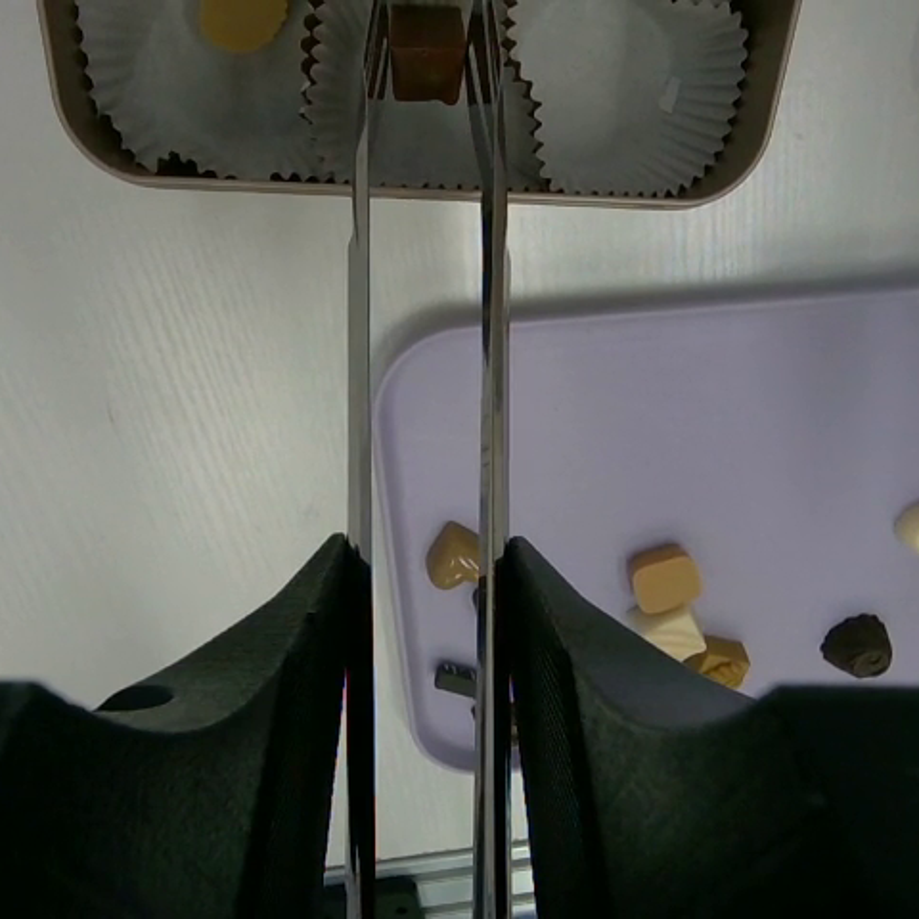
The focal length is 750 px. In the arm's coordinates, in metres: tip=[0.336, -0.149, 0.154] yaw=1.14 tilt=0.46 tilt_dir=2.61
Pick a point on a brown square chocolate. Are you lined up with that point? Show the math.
Brown square chocolate: at (427, 39)
Where the gripper would land: (412, 359)
Gap right in the image ≈ 0.004 m
Gap up in the image ≈ 0.101 m
Image right, in the arm's axes = (cos(yaw), sin(yaw)) = (cos(1.14), sin(1.14)) = (0.418, 0.909)
Image up, in the arm's axes = (-sin(yaw), cos(yaw)) = (-0.909, 0.418)
Move = gap right × image right + gap up × image up = 0.004 × (0.418, 0.909) + 0.101 × (-0.909, 0.418) = (-0.090, 0.046) m
New position = tip + move = (0.336, -0.149) + (-0.090, 0.046) = (0.246, -0.103) m
Distance to move = √((-0.090)² + 0.046²) = 0.101 m
Lined up (within 0.02 m)? 0.101 ≥ 0.02, so no
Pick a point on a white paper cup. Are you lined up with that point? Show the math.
White paper cup: at (630, 77)
Where the gripper would land: (412, 359)
Gap right in the image ≈ 0.069 m
Gap up in the image ≈ 0.093 m
Image right, in the arm's axes = (cos(yaw), sin(yaw)) = (cos(1.14), sin(1.14)) = (0.418, 0.909)
Image up, in the arm's axes = (-sin(yaw), cos(yaw)) = (-0.909, 0.418)
Move = gap right × image right + gap up × image up = 0.069 × (0.418, 0.909) + 0.093 × (-0.909, 0.418) = (-0.056, 0.102) m
New position = tip + move = (0.336, -0.149) + (-0.056, 0.102) = (0.280, -0.047) m
Distance to move = √((-0.056)² + 0.102²) = 0.116 m
Lined up (within 0.02 m)? 0.116 ≥ 0.02, so no
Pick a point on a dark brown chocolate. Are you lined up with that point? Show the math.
Dark brown chocolate: at (856, 646)
Where the gripper would land: (412, 359)
Gap right in the image ≈ 0.196 m
Gap up in the image ≈ -0.132 m
Image right, in the arm's axes = (cos(yaw), sin(yaw)) = (cos(1.14), sin(1.14)) = (0.418, 0.909)
Image up, in the arm's axes = (-sin(yaw), cos(yaw)) = (-0.909, 0.418)
Move = gap right × image right + gap up × image up = 0.196 × (0.418, 0.909) + (-0.132) × (-0.909, 0.418) = (0.202, 0.123) m
New position = tip + move = (0.336, -0.149) + (0.202, 0.123) = (0.538, -0.026) m
Distance to move = √(0.202² + 0.123²) = 0.237 m
Lined up (within 0.02 m)? 0.237 ≥ 0.02, so no
